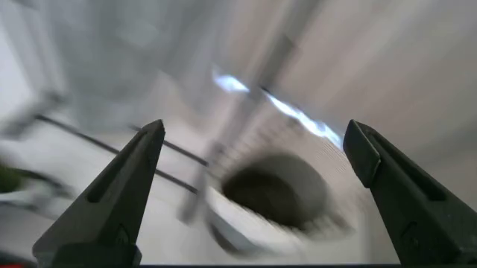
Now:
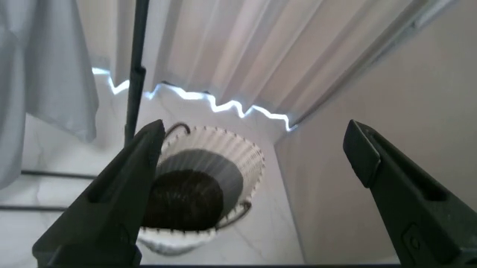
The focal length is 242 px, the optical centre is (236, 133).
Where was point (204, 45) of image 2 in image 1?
[317, 58]
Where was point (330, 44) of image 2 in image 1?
[466, 82]
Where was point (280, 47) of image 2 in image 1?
[400, 75]
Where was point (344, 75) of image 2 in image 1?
[474, 124]
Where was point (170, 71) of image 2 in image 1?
[273, 78]
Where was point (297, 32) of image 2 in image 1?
[426, 61]
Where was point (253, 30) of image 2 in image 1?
[375, 52]
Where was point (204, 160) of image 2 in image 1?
[292, 166]
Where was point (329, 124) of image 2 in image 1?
[441, 174]
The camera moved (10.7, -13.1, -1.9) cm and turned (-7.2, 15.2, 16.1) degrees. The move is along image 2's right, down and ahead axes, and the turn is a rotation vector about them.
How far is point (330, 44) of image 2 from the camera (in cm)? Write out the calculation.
In image 1: (466, 82)
Lens distortion: small
With the camera's turn undone = (466, 82) rotated by (7.2, -15.2, -16.1) degrees = (352, 15)
Parallax in y = 15 - 44 = -29 px
Pixels from centre = 15 - 133 = -118 px
Depth = (focal length * move down - pixels from centre * move ahead) / parallax = (242 * (-13.1) - (-118) * (-1.9)) / (-29) = (-3170.2 - 224.2) / (-29) = -3394.4 / (-29) = 117.0 cm
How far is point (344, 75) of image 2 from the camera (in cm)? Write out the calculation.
In image 1: (474, 124)
Lens distortion: small
With the camera's turn undone = (474, 124) rotated by (7.2, -15.2, -16.1) degrees = (363, 50)
Parallax in y = 50 - 75 = -25 px
Pixels from centre = 50 - 133 = -83 px
Depth = (focal length * move down - pixels from centre * move ahead) / parallax = (242 * (-13.1) - (-83) * (-1.9)) / (-25) = (-3170.2 - 157.7) / (-25) = -3327.9 / (-25) = 133.1 cm
